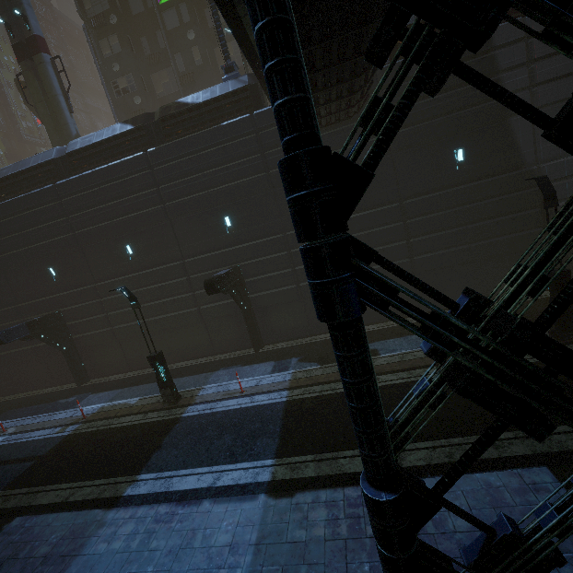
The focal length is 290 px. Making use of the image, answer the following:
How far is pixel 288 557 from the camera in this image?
588cm

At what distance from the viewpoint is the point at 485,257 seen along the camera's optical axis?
562 inches

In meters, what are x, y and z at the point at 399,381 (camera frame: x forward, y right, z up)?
(10.42, 4.00, -3.37)

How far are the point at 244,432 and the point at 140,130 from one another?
52.2 ft

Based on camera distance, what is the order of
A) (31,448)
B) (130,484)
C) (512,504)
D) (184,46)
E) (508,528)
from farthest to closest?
1. (184,46)
2. (31,448)
3. (130,484)
4. (512,504)
5. (508,528)

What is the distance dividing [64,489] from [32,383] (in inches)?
594

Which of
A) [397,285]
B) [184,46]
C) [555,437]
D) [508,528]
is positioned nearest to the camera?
[397,285]

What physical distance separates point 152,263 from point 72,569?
43.5 feet

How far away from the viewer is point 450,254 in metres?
14.5

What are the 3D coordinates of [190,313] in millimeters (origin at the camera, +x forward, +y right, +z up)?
(17315, -5631, -1582)

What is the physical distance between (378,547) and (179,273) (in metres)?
15.9

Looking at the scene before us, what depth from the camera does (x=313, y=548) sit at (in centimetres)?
591

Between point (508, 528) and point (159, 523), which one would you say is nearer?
point (508, 528)

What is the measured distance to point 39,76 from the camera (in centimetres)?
2008

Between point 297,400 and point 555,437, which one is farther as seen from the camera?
point 297,400

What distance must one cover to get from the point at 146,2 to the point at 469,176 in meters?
28.8

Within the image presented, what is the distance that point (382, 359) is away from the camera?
39.9 ft

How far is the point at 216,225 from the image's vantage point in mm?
16061

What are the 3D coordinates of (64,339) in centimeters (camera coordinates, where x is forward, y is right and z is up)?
(1842, -1372, -327)

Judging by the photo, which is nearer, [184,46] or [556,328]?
[556,328]

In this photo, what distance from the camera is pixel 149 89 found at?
25.4 meters

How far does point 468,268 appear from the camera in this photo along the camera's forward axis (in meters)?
14.7

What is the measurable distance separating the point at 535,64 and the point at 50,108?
28.1 m
